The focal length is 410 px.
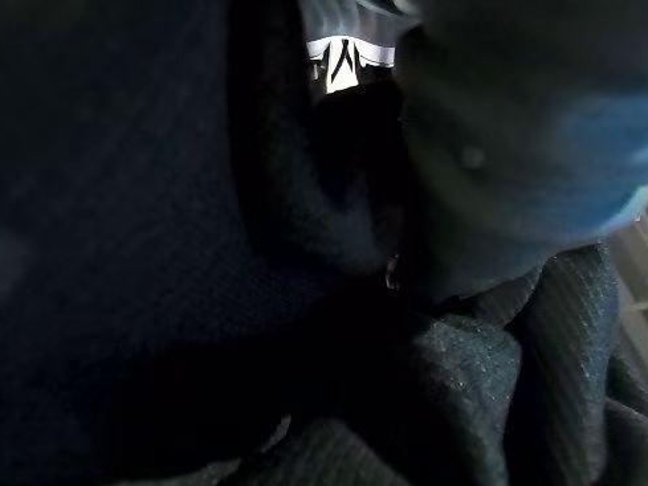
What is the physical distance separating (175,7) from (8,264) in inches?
2.00

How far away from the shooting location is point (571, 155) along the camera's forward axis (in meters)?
0.062

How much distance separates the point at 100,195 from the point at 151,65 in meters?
0.023

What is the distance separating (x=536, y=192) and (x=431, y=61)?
0.027m

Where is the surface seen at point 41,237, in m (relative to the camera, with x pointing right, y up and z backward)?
(-0.047, 0.001, -0.069)

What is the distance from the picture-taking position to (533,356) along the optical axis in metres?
0.068

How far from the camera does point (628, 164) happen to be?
0.187ft

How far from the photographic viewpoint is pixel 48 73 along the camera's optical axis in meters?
0.065

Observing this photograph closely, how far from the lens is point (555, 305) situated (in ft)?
0.228

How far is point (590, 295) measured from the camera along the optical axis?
6.6 cm

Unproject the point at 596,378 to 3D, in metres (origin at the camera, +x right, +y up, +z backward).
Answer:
(0.041, -0.020, -0.060)

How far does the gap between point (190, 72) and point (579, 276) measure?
2.97 inches

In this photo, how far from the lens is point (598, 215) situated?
0.197ft

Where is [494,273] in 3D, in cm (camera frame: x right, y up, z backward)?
(3.0, -0.5, -7.1)

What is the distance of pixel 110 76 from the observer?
0.068 meters

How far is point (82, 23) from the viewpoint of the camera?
6.6cm

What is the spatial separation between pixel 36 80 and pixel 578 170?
3.27 inches
